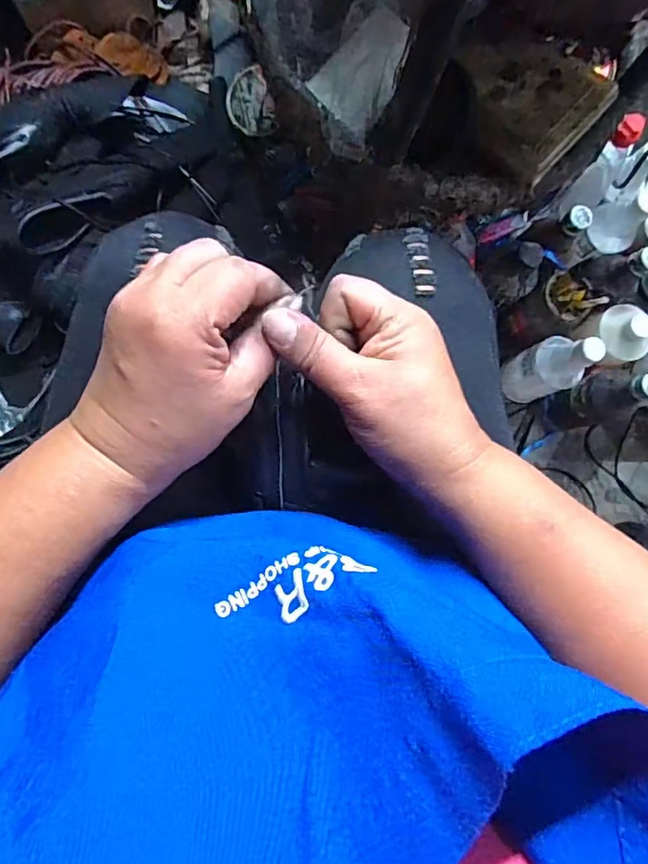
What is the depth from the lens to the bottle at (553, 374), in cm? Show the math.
Edges: (501, 383), (605, 347)
Real size parallel to the image plane ≈ 14.3 cm
Apparent size = √((605 − 501)² + (383 − 347)²) = 110 px
Focal length ≈ 560 px
Distance = focal length × real size ÷ apparent size = 560 × 14.3 ÷ 110 = 72.8 cm
